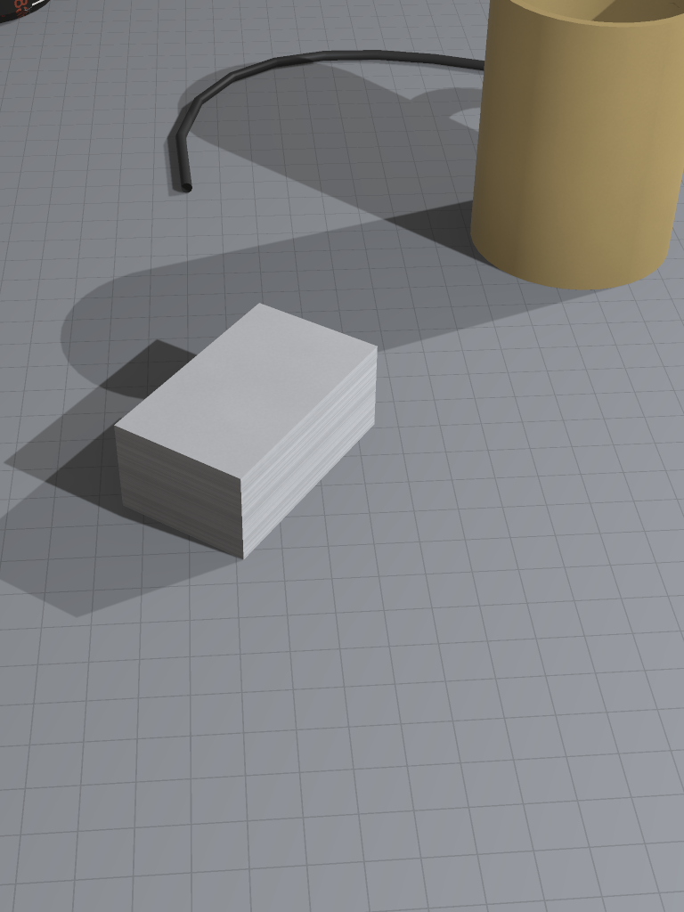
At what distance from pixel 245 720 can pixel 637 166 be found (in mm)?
219

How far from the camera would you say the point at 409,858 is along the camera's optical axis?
303 mm

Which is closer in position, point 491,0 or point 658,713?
point 658,713

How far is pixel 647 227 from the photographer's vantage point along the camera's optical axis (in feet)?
1.516

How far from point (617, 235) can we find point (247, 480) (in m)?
0.169

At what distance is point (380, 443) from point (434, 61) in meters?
0.249

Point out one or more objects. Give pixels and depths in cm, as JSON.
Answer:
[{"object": "block", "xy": [247, 428], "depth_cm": 36.8}]

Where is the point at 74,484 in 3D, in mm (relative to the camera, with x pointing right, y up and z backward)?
(-73, -8, -392)

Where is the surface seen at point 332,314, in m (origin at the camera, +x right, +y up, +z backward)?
(-0.003, 0.045, -0.457)

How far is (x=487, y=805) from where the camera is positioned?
12.34 inches

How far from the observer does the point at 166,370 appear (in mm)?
433

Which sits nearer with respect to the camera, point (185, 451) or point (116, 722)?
point (116, 722)

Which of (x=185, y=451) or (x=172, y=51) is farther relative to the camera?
(x=172, y=51)

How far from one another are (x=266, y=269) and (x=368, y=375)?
93 millimetres

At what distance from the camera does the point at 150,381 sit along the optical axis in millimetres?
428

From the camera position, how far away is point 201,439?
0.365m

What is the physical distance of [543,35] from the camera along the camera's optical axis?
0.422 metres

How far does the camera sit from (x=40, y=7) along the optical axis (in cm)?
63.4
